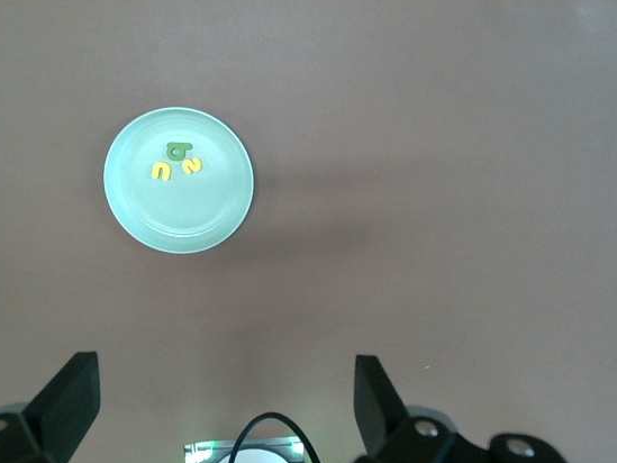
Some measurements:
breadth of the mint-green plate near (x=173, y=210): 19.9 cm
